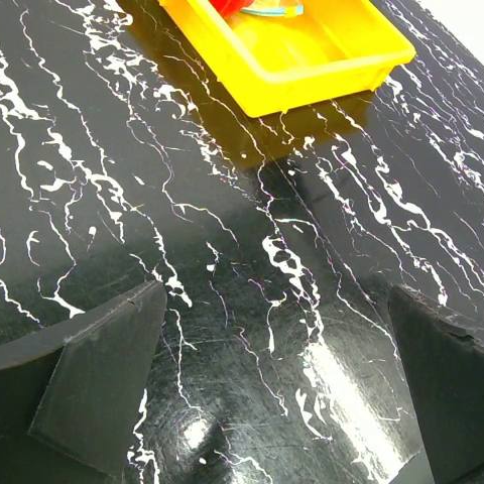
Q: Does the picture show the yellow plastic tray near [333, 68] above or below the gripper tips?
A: above
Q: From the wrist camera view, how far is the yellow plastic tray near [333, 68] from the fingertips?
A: 32.0 centimeters
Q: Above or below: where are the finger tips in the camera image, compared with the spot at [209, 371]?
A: above
